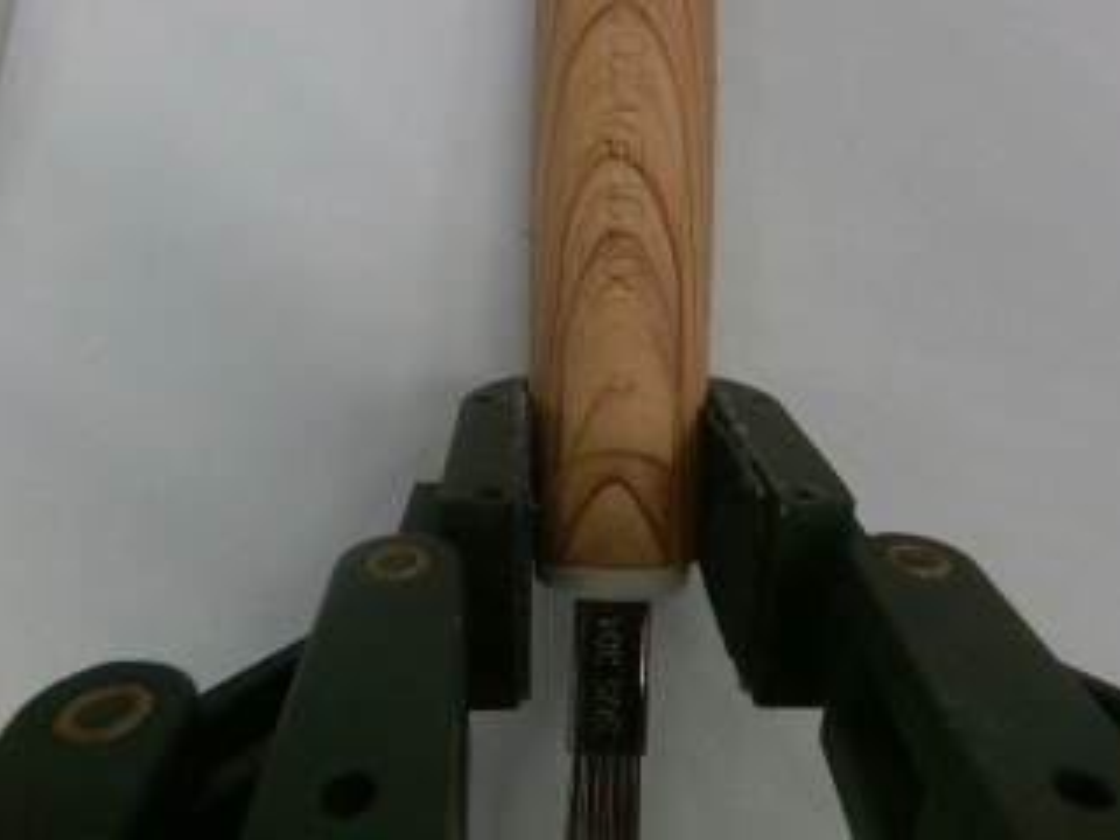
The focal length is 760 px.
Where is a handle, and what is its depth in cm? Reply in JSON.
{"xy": [621, 264], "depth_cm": 8.5}
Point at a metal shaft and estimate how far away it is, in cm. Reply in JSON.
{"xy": [610, 698], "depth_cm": 8.5}
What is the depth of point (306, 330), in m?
0.10
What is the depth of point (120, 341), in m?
0.10
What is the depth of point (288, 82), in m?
0.10
